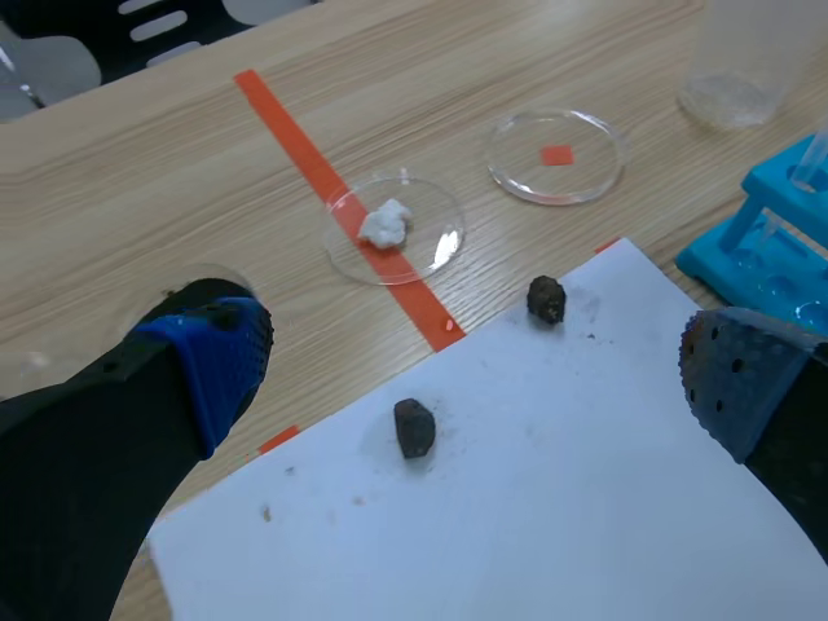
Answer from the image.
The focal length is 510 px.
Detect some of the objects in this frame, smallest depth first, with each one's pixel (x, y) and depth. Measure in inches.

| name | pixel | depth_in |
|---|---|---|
| dark brown rock | [415, 426] | 9.3 |
| white paper sheet | [522, 471] | 9.4 |
| dark brown rock | [546, 298] | 10.6 |
| blue test tube rack | [776, 274] | 10.7 |
| white cotton ball | [386, 227] | 12.2 |
| clear glass petri dish | [152, 293] | 12.4 |
| clear plastic cup | [749, 56] | 12.8 |
| clear glass petri dish | [436, 227] | 12.9 |
| clear glass petri dish | [549, 157] | 13.9 |

